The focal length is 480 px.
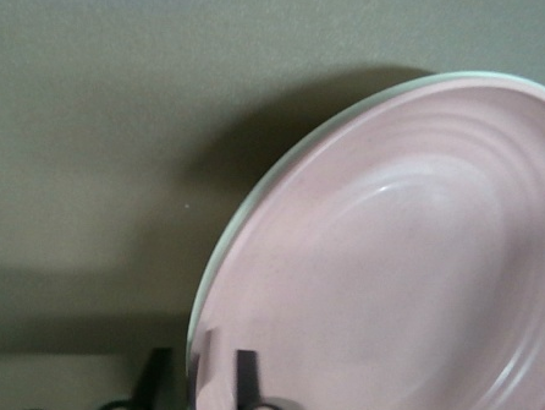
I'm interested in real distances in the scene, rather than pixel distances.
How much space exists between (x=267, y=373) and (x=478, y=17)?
6.01 inches

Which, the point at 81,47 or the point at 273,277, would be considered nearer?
the point at 81,47

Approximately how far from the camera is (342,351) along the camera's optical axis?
0.189 m

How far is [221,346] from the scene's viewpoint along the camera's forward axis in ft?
0.526

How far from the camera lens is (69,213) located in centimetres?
15.1

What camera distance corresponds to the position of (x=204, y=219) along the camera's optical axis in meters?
0.168

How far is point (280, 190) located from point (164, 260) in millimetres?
54

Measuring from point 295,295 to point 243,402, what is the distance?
53 millimetres

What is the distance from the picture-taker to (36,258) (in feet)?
0.498

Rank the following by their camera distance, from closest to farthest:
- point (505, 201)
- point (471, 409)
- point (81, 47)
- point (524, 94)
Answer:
point (81, 47) < point (524, 94) < point (505, 201) < point (471, 409)

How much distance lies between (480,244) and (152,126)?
137 mm

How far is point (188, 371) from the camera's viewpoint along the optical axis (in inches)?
5.63

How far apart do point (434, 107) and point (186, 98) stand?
0.264 feet

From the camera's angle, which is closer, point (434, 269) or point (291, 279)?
point (291, 279)

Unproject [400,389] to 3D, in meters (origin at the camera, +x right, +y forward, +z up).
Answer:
(0.055, 0.207, -0.080)

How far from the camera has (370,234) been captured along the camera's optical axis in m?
0.176

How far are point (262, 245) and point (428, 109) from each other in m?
0.070

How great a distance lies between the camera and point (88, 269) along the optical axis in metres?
0.159

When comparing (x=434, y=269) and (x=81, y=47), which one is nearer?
(x=81, y=47)

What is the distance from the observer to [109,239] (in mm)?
159

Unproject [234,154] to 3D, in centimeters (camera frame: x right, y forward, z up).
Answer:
(-1.4, 16.4, 1.7)

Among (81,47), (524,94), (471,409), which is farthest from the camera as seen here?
(471,409)

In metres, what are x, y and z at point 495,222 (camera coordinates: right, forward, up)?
(0.088, 0.195, -0.007)
